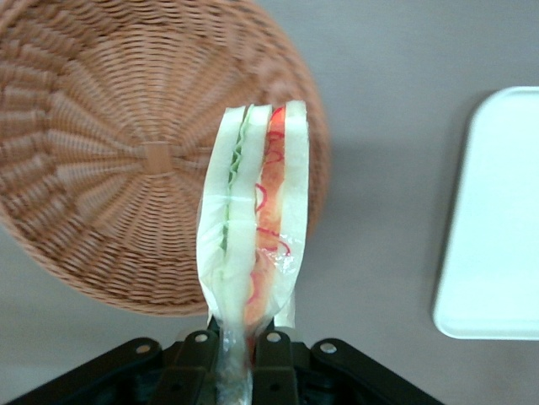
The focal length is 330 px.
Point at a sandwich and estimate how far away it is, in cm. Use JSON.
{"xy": [253, 215], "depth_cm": 13.0}
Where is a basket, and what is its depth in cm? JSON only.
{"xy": [126, 152], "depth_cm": 30.1}
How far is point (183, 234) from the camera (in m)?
0.329
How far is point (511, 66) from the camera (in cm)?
28.2
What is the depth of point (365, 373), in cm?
9.6
